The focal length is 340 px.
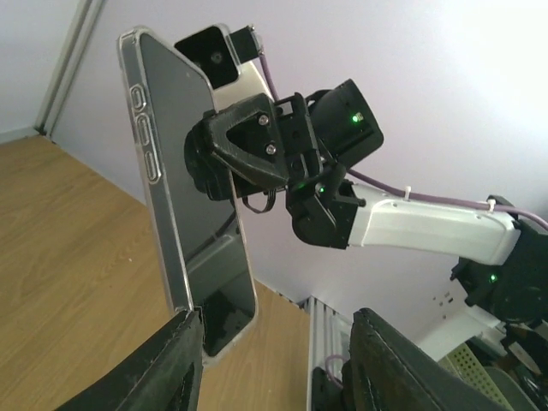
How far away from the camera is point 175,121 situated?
154 millimetres

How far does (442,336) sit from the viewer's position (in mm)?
447

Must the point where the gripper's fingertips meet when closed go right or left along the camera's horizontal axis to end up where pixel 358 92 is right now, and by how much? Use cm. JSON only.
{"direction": "right", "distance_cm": 7.7}

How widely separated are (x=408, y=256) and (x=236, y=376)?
1.522 feet

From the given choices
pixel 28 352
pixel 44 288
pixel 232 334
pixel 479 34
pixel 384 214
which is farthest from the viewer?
pixel 479 34

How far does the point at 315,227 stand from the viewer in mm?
338

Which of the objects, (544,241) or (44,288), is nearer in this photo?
(544,241)

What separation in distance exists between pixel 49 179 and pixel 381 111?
2.075 ft

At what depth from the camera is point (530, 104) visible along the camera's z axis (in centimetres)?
60.9

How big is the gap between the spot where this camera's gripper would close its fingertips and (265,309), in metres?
0.632

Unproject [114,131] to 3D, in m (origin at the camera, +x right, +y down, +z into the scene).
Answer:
(-0.342, -0.168, 0.722)

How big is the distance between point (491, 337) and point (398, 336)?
5.033 feet

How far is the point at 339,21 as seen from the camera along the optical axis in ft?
1.942

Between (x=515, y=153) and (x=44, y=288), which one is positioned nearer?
(x=44, y=288)

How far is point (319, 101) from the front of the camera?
321 millimetres

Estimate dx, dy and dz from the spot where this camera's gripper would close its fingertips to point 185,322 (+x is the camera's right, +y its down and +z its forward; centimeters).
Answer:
(-2.3, -0.5, -1.0)

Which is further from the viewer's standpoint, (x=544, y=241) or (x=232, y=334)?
(x=544, y=241)

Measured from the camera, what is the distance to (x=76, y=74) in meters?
0.679

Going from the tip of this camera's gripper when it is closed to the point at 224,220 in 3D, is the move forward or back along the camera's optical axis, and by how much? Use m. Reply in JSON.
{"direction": "forward", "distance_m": 0.088}

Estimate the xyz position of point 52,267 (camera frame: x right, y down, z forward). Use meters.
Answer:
(-0.320, 0.085, 0.483)

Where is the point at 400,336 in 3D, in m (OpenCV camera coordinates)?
(0.028, 0.028, 0.073)

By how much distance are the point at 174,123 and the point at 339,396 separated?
0.619 meters

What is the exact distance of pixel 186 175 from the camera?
153 millimetres

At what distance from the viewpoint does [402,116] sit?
645mm

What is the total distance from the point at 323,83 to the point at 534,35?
1.183 feet

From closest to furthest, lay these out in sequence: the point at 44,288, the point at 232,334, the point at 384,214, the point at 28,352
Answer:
the point at 232,334 → the point at 384,214 → the point at 28,352 → the point at 44,288

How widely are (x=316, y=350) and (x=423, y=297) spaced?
0.306m
